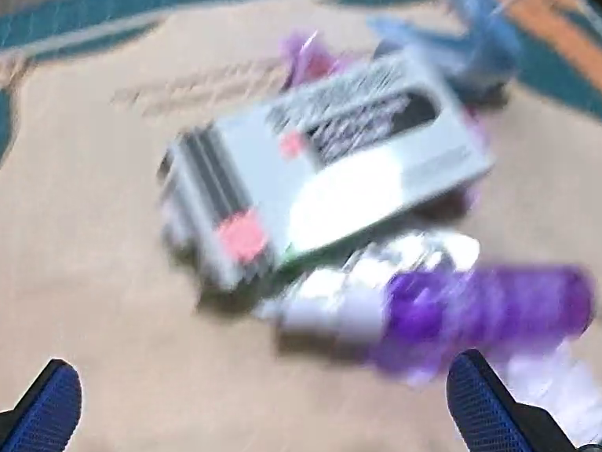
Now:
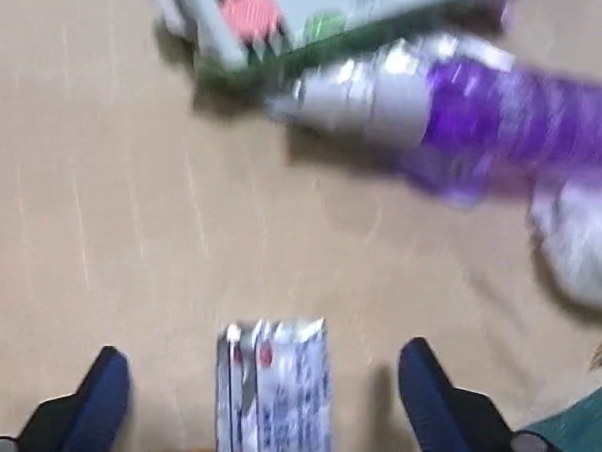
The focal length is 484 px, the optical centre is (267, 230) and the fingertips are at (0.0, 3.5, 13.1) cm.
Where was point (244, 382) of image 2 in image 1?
out of view
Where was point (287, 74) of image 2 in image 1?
[274, 282]
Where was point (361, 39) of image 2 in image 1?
[337, 248]
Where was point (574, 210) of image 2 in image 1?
[518, 378]
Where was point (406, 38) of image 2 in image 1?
[376, 240]
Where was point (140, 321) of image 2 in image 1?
out of view
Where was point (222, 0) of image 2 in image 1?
[217, 223]
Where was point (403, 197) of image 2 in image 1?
[370, 382]
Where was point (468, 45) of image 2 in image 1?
[433, 235]
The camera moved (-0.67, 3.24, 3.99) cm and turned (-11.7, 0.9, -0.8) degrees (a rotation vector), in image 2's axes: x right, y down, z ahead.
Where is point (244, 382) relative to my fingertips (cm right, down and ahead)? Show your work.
In image 1: out of view, so can't triangulate
Depth by eye ≈ 12.7 cm
Right of the camera = (x - centre x) · depth / focal length = (244 - 267) · 12.7 / 484 = -0.6 cm
Down from the camera = (y - centre y) · depth / focal length = (382 - 230) · 12.7 / 484 = 4.0 cm
Offset = (right, down, depth) - fingertips = (-0.6, 4.0, 12.7) - (0.0, 3.5, 13.1) = (-0.6, 0.5, -0.4) cm
Between the fingers? yes
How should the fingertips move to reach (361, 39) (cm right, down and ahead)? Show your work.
In image 1: (337, 248)
Lens distortion: too large to triangulate
Depth by eye ≈ 14.7 cm
Right of the camera ≈ 3.1 cm
Down from the camera ≈ -6.2 cm
Offset = (right, down, depth) - fingertips = (3.1, -6.2, 14.7) - (0.0, 3.5, 13.1) = (3.1, -9.7, 1.6) cm
Between the fingers? no
